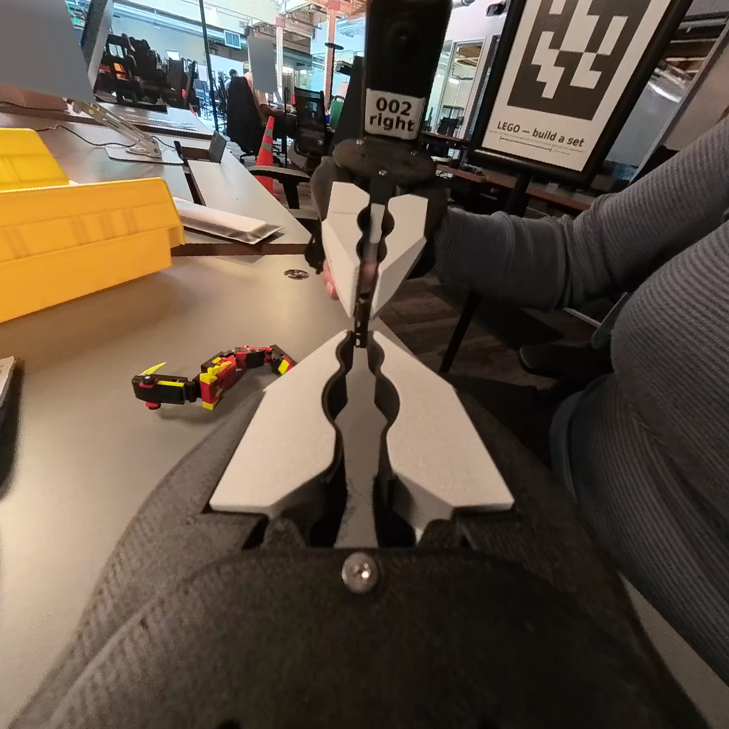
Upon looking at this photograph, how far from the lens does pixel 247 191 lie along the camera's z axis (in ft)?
2.436

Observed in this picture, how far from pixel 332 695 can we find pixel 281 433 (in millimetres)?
51

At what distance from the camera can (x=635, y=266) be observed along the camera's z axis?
317 mm

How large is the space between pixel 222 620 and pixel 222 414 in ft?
0.669

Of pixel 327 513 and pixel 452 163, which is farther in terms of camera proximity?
pixel 452 163

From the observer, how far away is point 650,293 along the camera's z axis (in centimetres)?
21.8

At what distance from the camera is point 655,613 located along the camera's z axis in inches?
6.70

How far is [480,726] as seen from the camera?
0.037m

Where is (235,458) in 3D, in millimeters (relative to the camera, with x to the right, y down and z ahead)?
(-31, 23, 74)

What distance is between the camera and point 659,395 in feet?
0.633

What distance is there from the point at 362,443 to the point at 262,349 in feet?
0.396

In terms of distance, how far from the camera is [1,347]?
24.7 cm

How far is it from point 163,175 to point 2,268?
2.099 feet

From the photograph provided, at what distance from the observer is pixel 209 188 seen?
694mm

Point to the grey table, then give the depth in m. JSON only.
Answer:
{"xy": [98, 453], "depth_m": 0.191}

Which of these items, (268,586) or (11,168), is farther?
(11,168)

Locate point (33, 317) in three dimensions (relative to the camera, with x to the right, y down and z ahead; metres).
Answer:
(-0.304, -0.043, 0.280)

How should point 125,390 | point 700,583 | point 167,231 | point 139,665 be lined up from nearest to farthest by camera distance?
point 139,665
point 700,583
point 125,390
point 167,231
